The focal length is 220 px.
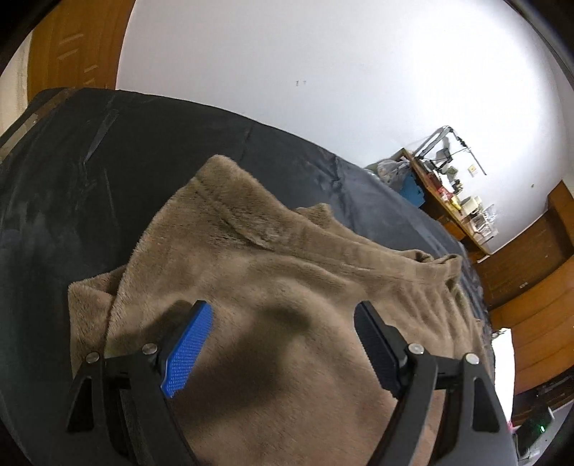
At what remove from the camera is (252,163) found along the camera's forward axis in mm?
225

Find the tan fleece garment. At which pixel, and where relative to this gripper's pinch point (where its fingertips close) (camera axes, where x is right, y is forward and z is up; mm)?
(272,286), offset (-7, 1, 9)

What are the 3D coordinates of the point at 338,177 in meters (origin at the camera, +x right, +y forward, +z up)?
(0.077, 0.298, 0.094)

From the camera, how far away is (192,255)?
115 mm

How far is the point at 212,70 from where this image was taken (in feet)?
3.36

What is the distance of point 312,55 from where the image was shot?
963 millimetres

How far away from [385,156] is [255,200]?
1873mm

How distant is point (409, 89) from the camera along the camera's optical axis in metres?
1.07

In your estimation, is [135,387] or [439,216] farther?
[439,216]

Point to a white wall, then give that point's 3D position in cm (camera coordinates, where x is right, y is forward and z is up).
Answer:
(323, 71), at (24.4, 105.3, 108.3)

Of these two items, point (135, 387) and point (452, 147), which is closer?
point (135, 387)

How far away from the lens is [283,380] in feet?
0.32

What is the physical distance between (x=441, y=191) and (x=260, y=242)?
180.0 centimetres

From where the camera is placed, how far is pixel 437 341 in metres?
0.18

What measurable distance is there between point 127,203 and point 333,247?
159mm

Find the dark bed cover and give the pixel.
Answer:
(89, 186)

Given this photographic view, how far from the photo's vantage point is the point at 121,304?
7.9 cm

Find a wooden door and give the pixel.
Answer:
(75, 46)

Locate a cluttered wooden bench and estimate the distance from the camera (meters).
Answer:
(456,215), 1.418 meters

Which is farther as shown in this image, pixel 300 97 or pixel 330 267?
pixel 300 97

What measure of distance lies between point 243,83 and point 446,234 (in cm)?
138.8

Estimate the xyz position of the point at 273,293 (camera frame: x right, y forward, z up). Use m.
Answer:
(-0.006, 0.129, -0.030)
